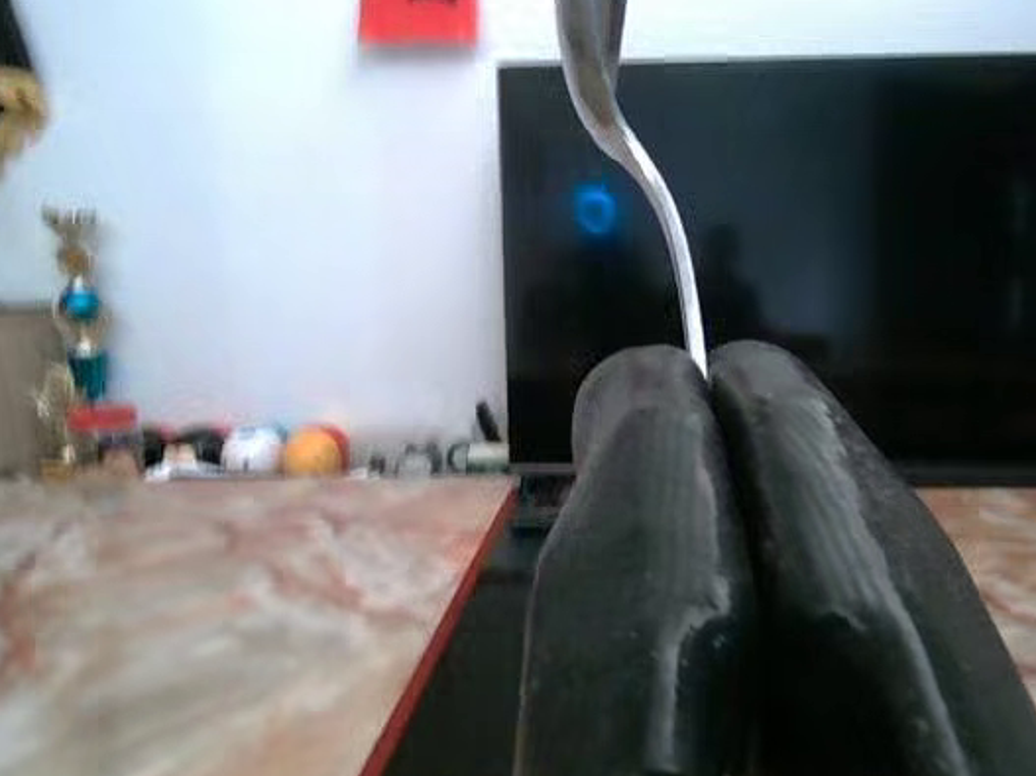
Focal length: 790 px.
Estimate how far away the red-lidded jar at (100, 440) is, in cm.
99.6
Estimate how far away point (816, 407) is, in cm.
7.5
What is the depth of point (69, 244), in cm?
109.9
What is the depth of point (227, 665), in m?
0.45
